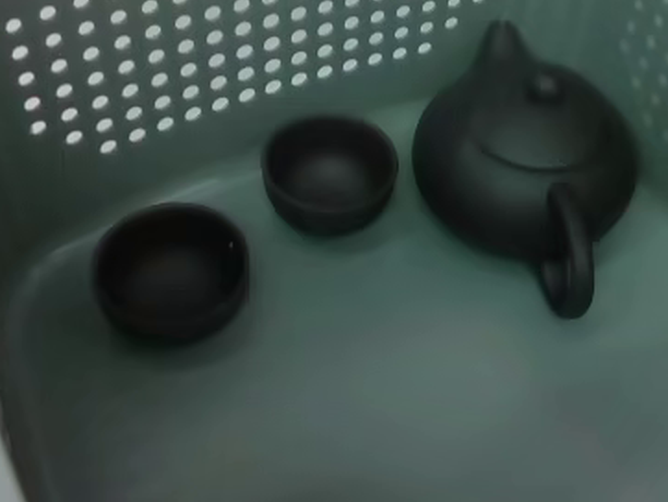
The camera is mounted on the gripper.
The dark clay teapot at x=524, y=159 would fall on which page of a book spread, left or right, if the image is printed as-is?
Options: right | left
right
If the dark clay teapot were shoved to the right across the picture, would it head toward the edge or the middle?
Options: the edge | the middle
the edge
